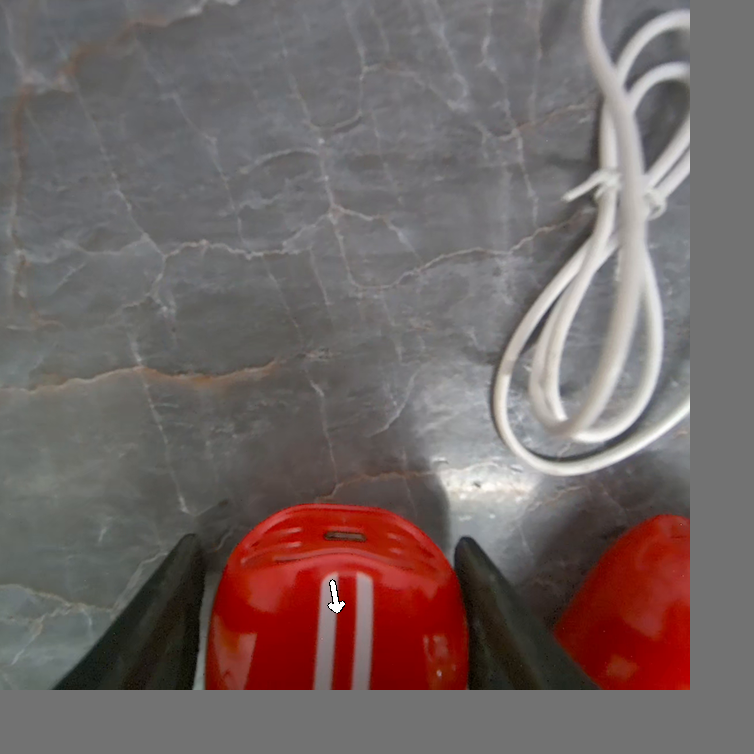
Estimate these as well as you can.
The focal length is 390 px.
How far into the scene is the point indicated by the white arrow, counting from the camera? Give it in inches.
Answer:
2.7
